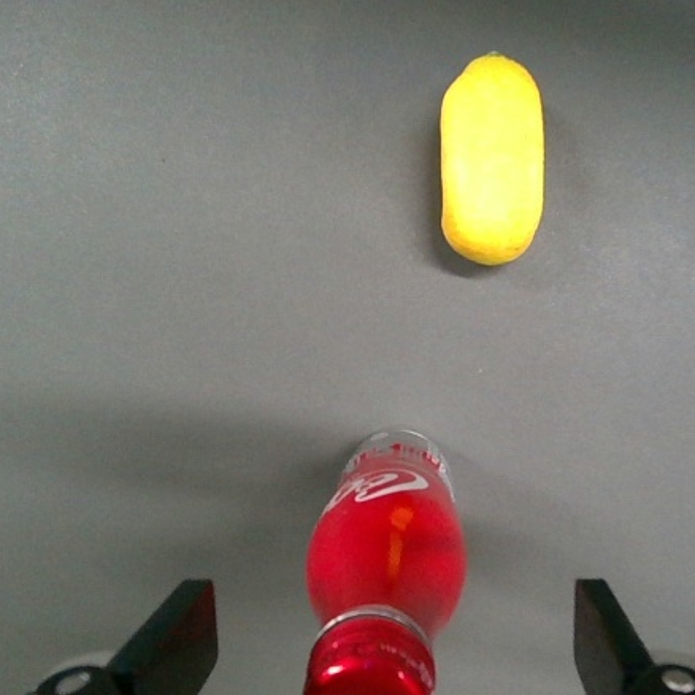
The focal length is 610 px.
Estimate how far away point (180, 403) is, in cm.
28.8
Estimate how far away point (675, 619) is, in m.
0.310
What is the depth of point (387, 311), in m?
0.288
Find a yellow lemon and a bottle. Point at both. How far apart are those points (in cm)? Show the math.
Yellow lemon: pixel (491, 111), depth ~ 23.5 cm
Bottle: pixel (384, 559), depth ~ 16.5 cm
Gap across the image ~ 15.6 cm
Depth gap = 23.5 - 16.5 = 7.0 cm
Straight-line distance = sqrt(gap across the image**2 + depth gap**2) = sqrt(15.6**2 + 7.0**2) = 17.1 cm
